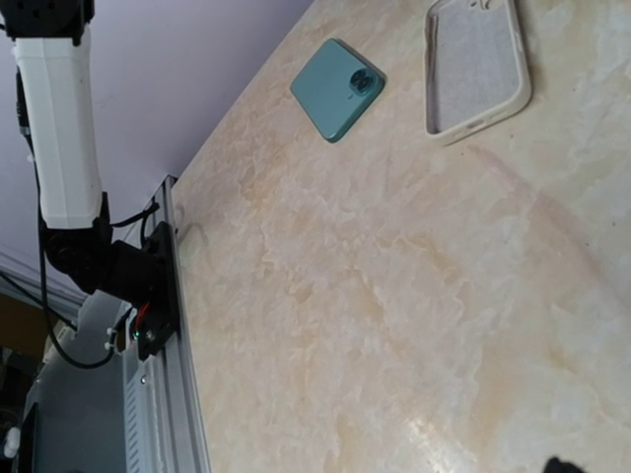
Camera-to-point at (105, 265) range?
About 20.2 in.
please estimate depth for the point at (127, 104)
About 26.5 in.
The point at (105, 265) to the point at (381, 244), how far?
About 12.7 in.
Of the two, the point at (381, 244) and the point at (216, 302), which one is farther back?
The point at (216, 302).
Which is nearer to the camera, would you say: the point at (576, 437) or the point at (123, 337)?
The point at (576, 437).
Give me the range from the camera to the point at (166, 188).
About 28.7 in.
